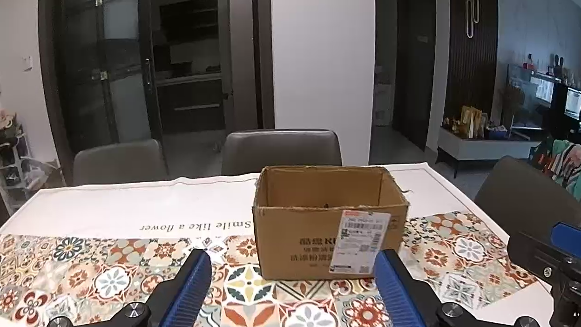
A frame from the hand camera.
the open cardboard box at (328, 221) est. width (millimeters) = 229
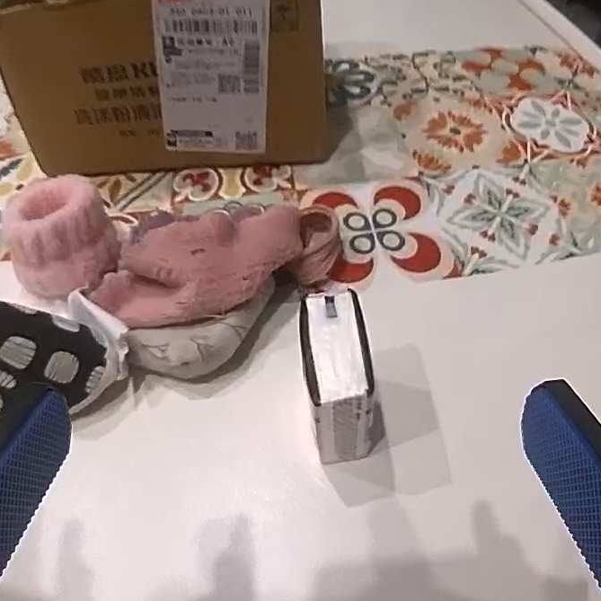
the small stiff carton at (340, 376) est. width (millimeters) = 27
